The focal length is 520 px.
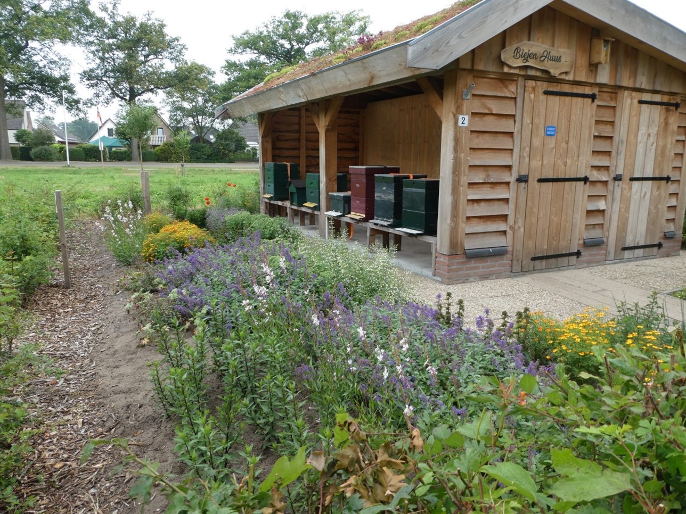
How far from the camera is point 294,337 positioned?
3.69m

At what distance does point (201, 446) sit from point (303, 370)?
2.99ft

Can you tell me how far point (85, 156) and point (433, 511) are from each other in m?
50.6

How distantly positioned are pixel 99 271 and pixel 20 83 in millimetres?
45940

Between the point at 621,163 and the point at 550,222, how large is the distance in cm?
170

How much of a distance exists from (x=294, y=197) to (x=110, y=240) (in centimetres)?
408

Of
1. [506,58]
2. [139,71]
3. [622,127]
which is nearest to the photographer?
[506,58]

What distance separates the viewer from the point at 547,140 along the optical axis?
716 cm

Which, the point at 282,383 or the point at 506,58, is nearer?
the point at 282,383

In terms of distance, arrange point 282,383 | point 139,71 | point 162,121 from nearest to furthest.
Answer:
point 282,383 < point 139,71 < point 162,121

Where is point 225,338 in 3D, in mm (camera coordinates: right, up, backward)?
(-931, -646, -4070)

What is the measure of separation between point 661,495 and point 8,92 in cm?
5441

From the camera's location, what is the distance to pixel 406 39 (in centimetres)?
673

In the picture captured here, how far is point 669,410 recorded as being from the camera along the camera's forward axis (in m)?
1.19

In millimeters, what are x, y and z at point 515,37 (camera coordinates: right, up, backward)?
(2202, 2799, -6553)

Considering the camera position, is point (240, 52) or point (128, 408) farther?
point (240, 52)

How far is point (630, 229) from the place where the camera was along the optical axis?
27.3 feet

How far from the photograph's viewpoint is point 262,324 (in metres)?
4.00

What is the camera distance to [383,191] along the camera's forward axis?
795 centimetres

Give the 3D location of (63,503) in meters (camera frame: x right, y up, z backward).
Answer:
(-1.51, -1.33, -2.79)

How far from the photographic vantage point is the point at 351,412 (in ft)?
10.4

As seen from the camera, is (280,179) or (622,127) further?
(280,179)

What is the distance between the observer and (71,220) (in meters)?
10.7
